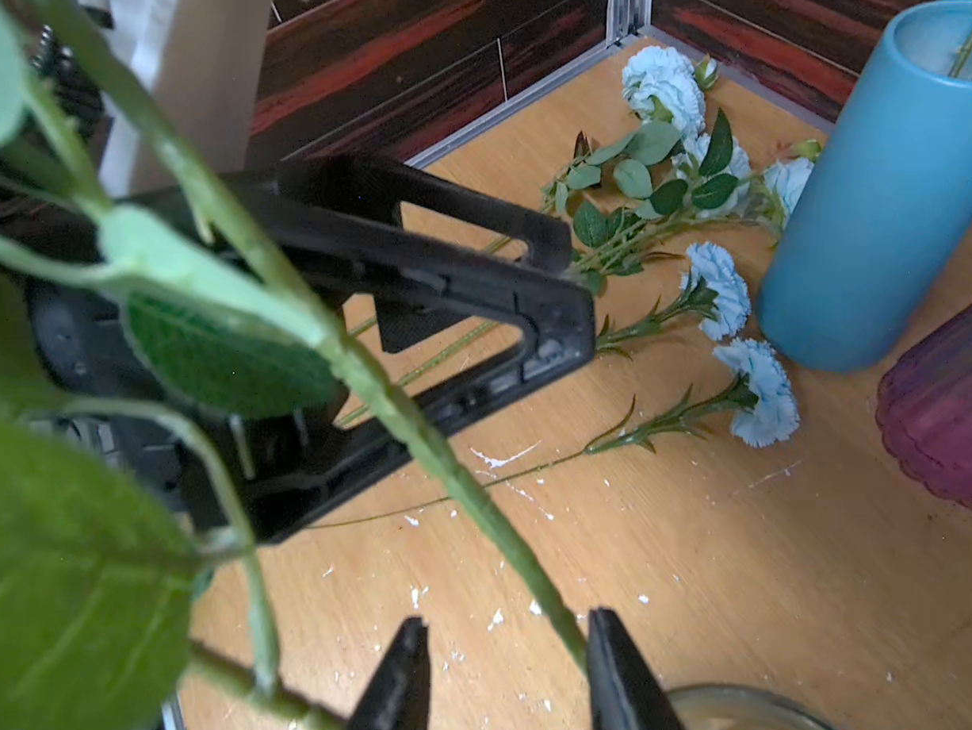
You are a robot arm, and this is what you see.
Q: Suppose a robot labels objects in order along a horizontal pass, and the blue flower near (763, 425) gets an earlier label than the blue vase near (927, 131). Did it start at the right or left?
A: left
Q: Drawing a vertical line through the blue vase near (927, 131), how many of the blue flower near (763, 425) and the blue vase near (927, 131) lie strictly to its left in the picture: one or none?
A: one
